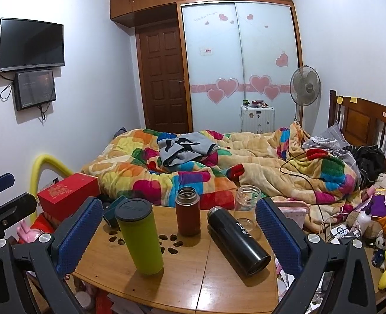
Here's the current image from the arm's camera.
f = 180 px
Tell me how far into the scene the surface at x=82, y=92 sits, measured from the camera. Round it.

5 feet

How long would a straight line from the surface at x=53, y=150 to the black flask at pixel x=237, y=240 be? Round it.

5 feet

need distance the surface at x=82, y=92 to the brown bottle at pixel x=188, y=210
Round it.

6 feet

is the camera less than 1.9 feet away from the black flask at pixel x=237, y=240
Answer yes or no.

Yes

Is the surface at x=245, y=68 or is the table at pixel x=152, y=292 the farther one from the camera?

The surface at x=245, y=68

